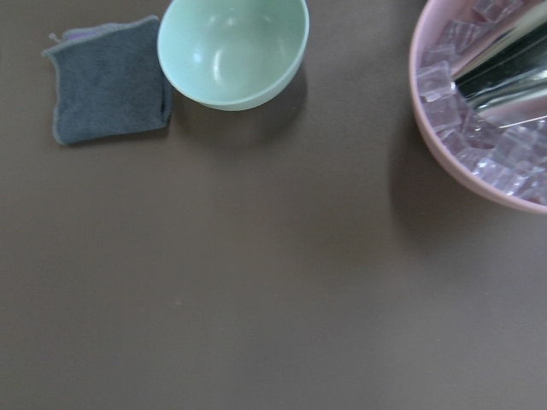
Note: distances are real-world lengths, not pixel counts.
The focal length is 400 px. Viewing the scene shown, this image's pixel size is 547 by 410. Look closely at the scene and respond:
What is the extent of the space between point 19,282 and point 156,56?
271mm

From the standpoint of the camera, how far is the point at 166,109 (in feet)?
1.295

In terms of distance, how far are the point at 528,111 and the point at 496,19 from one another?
3.14 inches

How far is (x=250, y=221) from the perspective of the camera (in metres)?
0.361

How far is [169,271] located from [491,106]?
0.972 feet

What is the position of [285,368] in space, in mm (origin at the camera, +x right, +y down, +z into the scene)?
(9, 138, 331)

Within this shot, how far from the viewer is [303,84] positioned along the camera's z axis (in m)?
0.374

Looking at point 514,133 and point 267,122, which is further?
point 267,122

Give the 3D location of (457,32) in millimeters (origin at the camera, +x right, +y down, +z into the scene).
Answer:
(138, -130, 297)

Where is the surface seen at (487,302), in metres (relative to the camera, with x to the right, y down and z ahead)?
(0.166, 0.077, 0.307)

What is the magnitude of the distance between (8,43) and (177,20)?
0.827 feet

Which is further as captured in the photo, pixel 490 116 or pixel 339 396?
pixel 339 396

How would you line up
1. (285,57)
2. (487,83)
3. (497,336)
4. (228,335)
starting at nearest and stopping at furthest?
(487,83) < (497,336) < (228,335) < (285,57)

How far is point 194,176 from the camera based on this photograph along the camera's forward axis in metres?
0.382

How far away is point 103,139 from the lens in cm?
41.2

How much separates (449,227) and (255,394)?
0.698 ft

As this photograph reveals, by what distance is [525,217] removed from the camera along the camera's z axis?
31.2 centimetres

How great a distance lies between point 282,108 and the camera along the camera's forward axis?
1.227 feet

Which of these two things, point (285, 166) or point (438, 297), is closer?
point (438, 297)

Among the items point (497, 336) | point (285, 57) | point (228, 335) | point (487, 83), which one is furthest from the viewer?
point (285, 57)

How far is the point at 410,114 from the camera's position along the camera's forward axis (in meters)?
0.347

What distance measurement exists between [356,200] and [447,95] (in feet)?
0.362

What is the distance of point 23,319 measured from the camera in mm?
393
